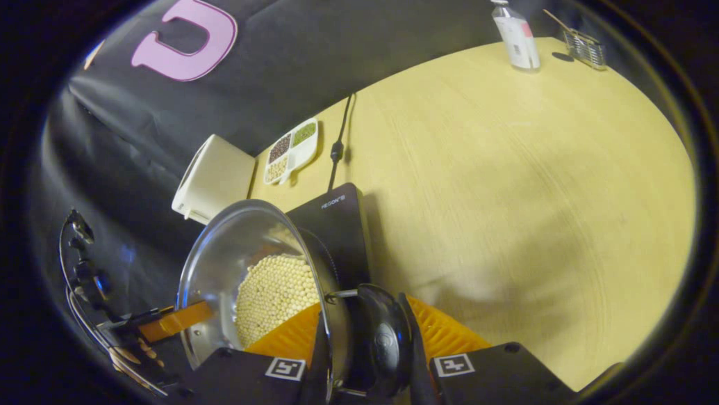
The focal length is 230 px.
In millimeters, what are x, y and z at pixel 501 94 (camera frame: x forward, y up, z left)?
(262, 197, -224)

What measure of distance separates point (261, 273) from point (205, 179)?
30.3 cm

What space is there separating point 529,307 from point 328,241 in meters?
0.21

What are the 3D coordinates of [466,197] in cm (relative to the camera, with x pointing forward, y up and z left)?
(22.2, 0.6, -11.6)

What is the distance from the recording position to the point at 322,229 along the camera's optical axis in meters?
0.24

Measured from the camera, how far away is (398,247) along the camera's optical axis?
0.782 ft

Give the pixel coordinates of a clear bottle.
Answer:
(516, 32)

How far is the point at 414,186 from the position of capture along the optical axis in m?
0.27

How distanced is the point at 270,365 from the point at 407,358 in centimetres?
6.2

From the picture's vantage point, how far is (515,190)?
0.636 feet

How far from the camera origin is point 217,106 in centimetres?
44.7

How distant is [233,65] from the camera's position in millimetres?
354

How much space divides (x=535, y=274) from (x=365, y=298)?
0.520 feet

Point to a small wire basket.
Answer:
(584, 48)

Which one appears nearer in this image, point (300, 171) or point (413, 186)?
point (413, 186)

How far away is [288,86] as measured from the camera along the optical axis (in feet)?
1.46

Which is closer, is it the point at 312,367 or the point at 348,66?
the point at 312,367

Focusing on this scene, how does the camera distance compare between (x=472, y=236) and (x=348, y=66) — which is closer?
(x=472, y=236)

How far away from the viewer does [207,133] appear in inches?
20.27
